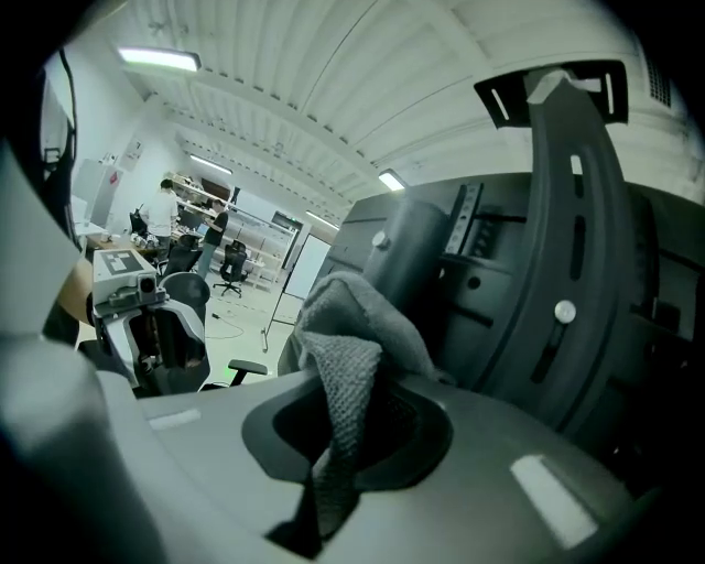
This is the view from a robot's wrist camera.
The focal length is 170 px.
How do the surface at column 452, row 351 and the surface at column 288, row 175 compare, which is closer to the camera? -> the surface at column 452, row 351
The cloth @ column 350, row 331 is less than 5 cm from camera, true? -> no
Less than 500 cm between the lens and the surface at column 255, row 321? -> yes
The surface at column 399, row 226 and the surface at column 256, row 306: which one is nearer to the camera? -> the surface at column 399, row 226
